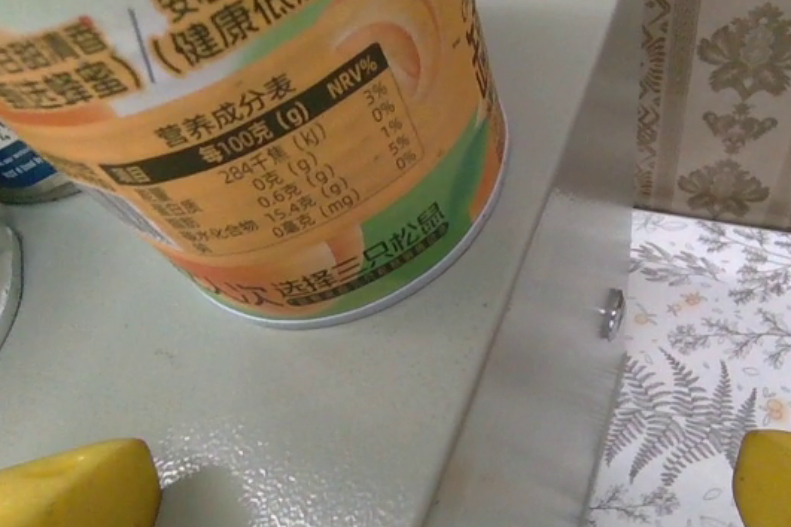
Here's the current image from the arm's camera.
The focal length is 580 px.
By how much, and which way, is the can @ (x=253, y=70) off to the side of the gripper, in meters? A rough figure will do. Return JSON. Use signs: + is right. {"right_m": -0.02}
